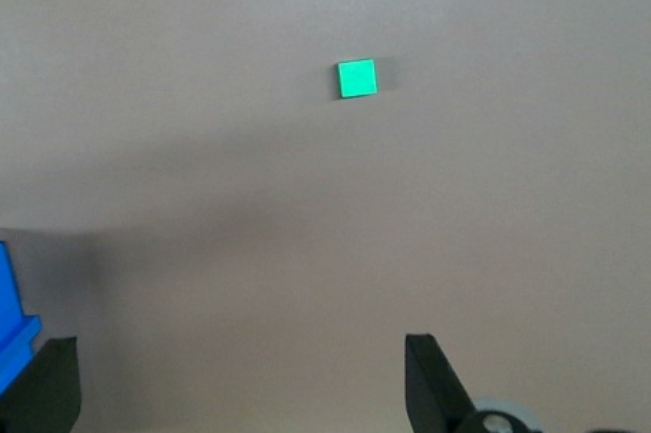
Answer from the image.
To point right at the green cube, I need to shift 95 mm right and 80 mm up.
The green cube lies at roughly 563 mm from the camera.
